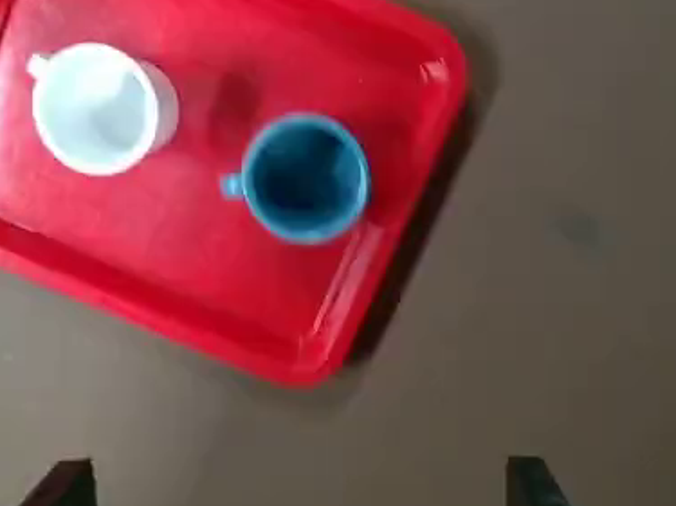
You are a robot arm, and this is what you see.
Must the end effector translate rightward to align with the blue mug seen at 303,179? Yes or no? no
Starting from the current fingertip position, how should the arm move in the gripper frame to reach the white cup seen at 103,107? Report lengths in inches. left 6.0 inches / up 3.6 inches / forward 12.4 inches
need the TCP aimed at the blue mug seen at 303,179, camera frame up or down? up
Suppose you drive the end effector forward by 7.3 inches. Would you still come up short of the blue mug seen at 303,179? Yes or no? yes
